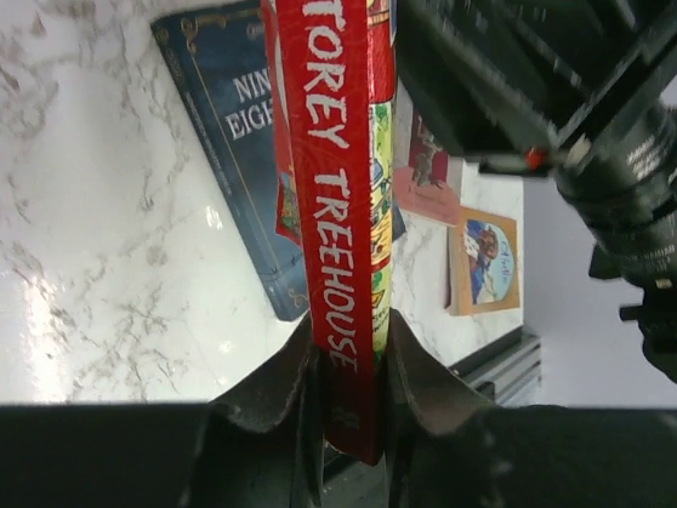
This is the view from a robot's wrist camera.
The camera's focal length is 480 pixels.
Q: Along the viewing direction, how far away is the spot at pixel (115, 21)? Give it in centimeters. Answer in JSON.
A: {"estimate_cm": 26.5}
Q: How far away does the spot at pixel (419, 23) sit from the point where this was shot? Give it in centimeters. Answer in JSON.
A: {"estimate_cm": 16.7}
Q: The spot at pixel (479, 380) to the spot at pixel (115, 21), how far? Give it in centimeters. Answer in JSON.
A: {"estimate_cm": 56.0}
Q: need distance the spot at pixel (34, 308) to the spot at pixel (612, 360)
Give it in centimeters. Answer in JSON.
A: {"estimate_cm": 77.2}
Q: Is the spot at pixel (612, 360) less than 50 cm out from the lens? Answer in JSON.
A: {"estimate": false}
